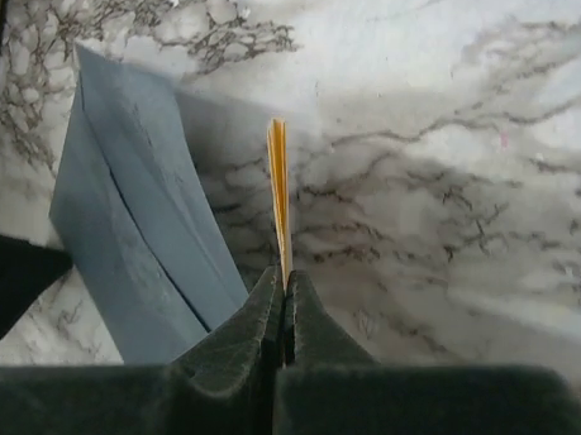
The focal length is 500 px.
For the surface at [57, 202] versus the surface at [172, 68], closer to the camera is the surface at [172, 68].
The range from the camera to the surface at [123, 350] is 28.0cm.
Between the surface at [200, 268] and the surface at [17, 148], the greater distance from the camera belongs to the surface at [17, 148].
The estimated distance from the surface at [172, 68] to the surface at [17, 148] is 17.9cm.
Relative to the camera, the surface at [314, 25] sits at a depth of 20.5cm.
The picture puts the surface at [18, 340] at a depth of 36.2cm.
